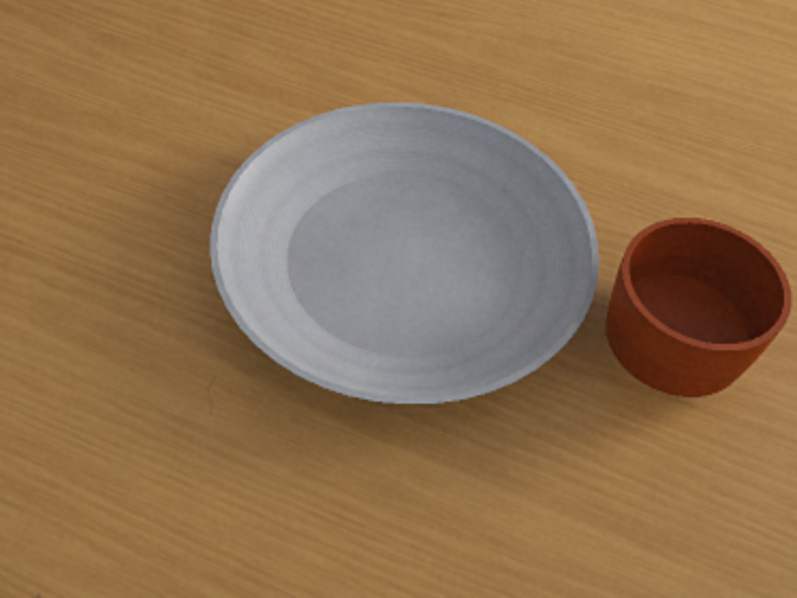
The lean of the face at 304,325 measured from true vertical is 66 degrees.
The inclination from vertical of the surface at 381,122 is 55 degrees.
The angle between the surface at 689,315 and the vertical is 90 degrees.
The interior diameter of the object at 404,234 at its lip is 0.127 m.
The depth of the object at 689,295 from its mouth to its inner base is 0.026 m.
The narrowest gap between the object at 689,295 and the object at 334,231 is 0.005 m.
